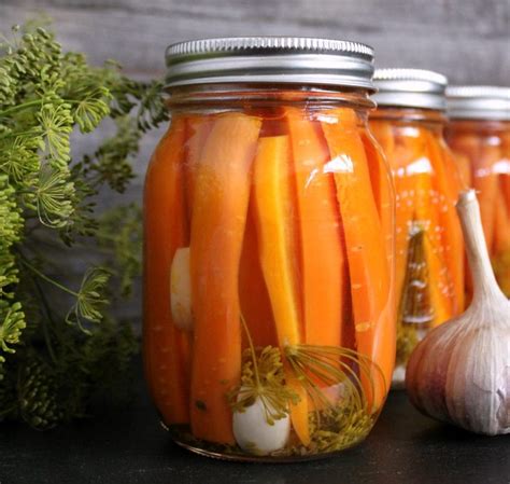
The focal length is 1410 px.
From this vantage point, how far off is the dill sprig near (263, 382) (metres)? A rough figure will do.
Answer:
0.45 m
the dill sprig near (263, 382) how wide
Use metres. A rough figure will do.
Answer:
0.02 m
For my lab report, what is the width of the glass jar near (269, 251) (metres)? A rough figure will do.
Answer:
0.08 m
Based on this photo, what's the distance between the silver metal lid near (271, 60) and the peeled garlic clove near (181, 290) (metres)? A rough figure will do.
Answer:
0.08 m
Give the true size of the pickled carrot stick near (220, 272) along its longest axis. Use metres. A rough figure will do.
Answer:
0.11 m
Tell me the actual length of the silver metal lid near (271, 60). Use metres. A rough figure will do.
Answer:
0.07 m
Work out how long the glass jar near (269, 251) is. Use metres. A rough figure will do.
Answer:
0.14 m
